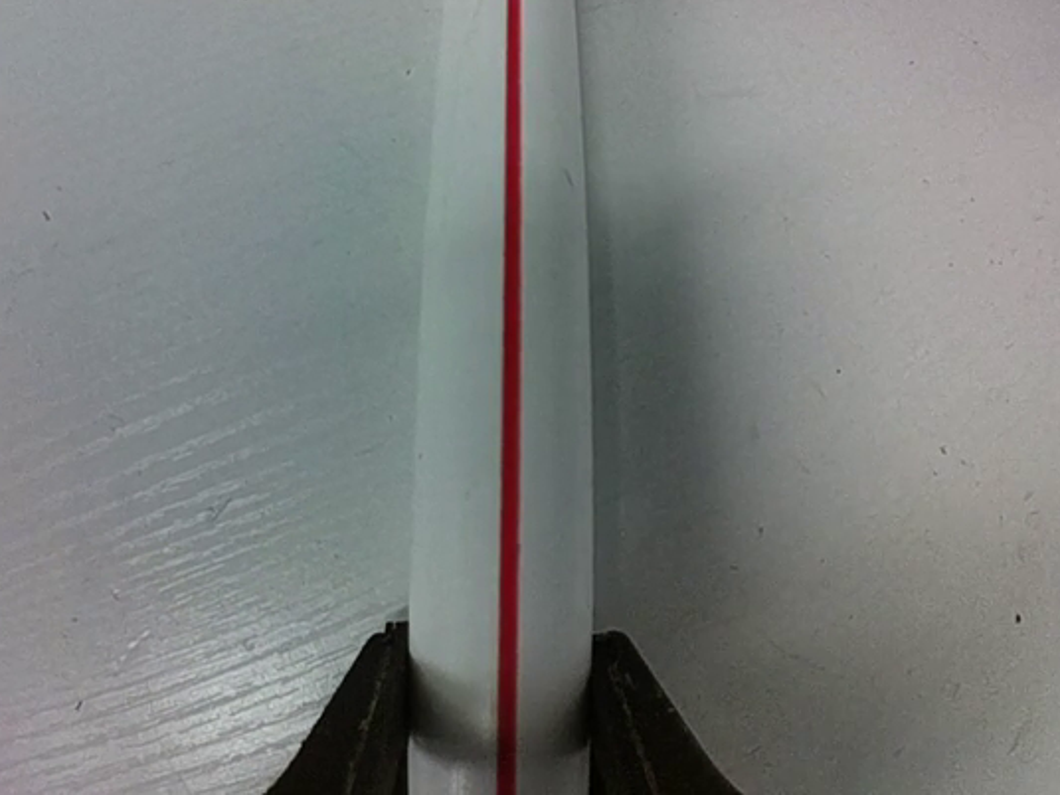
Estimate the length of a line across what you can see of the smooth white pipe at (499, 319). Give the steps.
Actual size ~ 2.7 cm
Opposite edges: (422, 317), (588, 322)
Size in pixels = sqrt((588 - 422)**2 + (322 - 317)**2) = 166 px
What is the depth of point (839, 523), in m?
0.11
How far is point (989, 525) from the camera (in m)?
0.11
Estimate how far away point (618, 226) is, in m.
0.12
